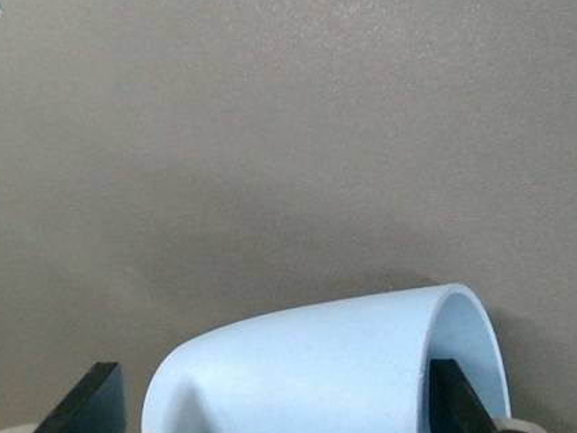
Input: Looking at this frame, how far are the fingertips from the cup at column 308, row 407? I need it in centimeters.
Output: I'd put it at 3.5 cm.
